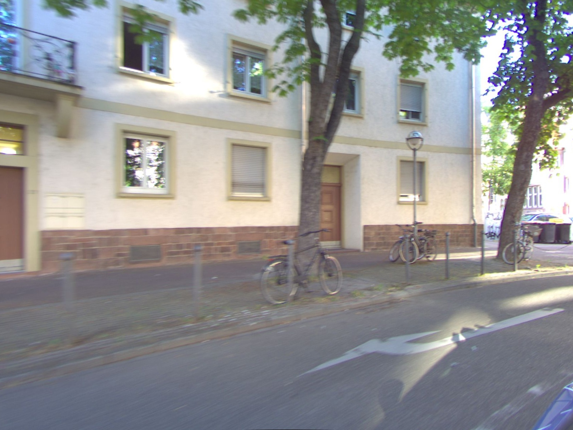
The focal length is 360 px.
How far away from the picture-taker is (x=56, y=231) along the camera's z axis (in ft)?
26.5

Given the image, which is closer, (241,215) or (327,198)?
(241,215)

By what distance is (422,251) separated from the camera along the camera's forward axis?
10546mm

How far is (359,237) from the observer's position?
1290 centimetres

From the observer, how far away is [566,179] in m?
39.2

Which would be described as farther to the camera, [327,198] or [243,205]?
[327,198]

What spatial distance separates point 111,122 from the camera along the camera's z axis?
29.0 feet

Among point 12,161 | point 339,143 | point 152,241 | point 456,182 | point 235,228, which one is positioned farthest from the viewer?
point 456,182

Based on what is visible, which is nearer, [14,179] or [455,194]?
[14,179]

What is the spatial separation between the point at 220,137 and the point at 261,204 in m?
2.31

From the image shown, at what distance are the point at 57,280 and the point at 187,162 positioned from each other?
4.21 m

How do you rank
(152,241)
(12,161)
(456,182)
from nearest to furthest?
(12,161) < (152,241) < (456,182)

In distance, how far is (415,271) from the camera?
867 cm

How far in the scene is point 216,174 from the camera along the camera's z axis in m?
10.4

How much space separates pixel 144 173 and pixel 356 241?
24.7 feet

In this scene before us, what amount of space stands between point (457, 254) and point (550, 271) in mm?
3406

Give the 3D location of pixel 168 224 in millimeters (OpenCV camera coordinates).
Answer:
(-3186, 243, 9623)

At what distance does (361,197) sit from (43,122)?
961 cm

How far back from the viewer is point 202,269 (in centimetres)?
885

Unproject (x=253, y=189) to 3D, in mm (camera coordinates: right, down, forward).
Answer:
(-1030, -783, 11132)

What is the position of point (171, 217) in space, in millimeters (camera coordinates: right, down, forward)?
(-3117, 63, 9634)

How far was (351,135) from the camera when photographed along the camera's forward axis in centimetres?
1267

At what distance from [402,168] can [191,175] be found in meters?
8.13
